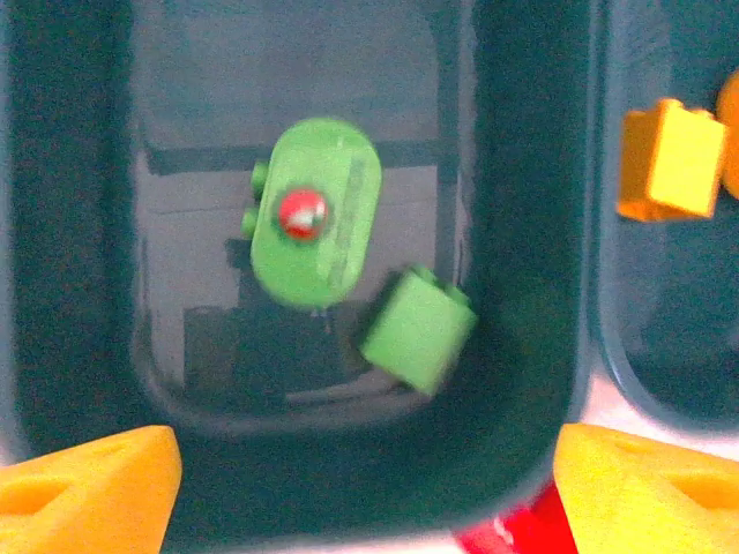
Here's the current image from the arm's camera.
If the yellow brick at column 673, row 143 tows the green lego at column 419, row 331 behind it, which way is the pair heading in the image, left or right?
Right
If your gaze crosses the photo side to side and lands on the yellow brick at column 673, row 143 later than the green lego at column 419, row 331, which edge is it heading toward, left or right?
Right
